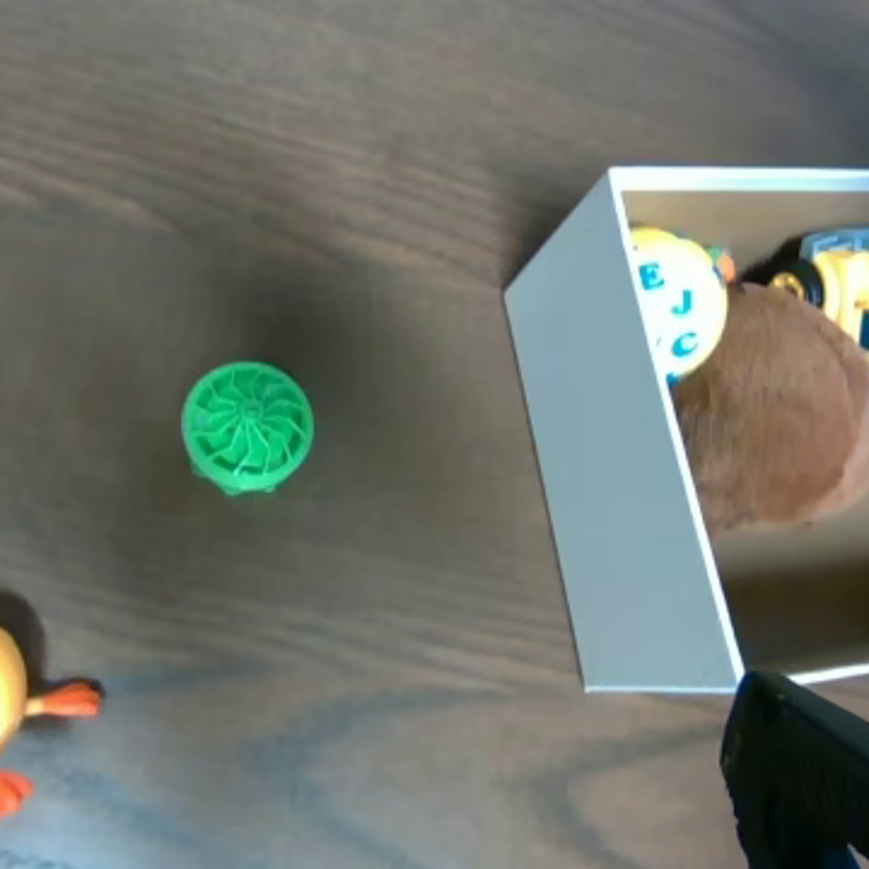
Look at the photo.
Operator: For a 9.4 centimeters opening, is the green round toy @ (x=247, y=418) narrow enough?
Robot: yes
